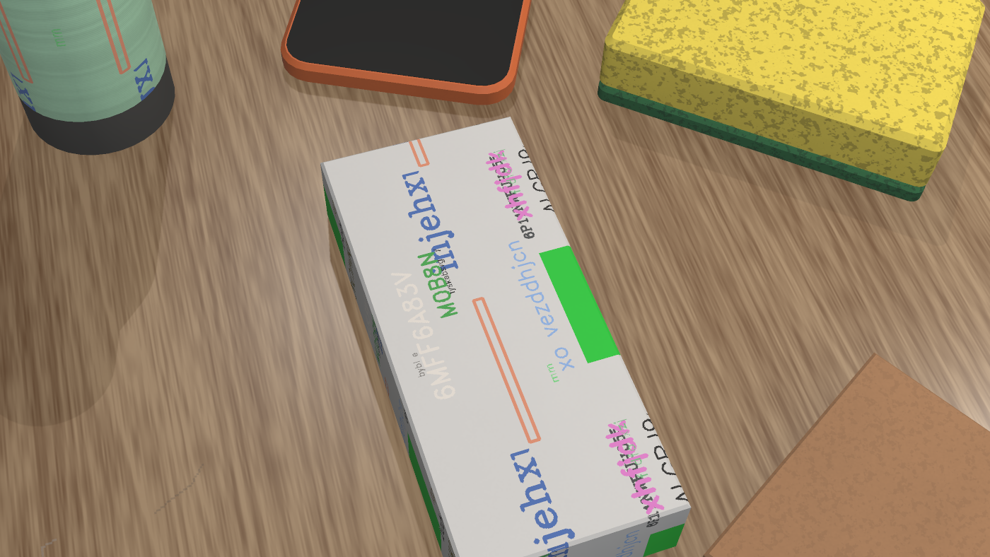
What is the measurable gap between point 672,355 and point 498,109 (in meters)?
0.099

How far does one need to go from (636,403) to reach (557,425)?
20 mm

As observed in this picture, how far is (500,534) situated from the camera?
28.0 cm

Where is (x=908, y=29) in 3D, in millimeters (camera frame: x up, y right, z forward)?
(74, 123, 372)

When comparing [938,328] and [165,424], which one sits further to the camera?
[938,328]

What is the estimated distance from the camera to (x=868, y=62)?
36.4cm

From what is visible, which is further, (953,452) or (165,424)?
(165,424)

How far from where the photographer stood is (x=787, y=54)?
365 millimetres

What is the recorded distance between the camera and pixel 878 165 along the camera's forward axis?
0.361 metres

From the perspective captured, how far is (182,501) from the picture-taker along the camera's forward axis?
31.0 centimetres

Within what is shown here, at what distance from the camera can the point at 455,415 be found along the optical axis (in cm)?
29.7

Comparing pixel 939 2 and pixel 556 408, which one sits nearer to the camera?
pixel 556 408

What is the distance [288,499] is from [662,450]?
0.308ft

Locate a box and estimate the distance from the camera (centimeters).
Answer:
[498,354], 30.7 centimeters

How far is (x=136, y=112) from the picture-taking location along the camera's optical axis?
36.4cm

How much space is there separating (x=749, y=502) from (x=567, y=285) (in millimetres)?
71

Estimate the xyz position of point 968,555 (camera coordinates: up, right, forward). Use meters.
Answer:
(-0.063, 0.108, 0.283)

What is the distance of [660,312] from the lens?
0.345 meters
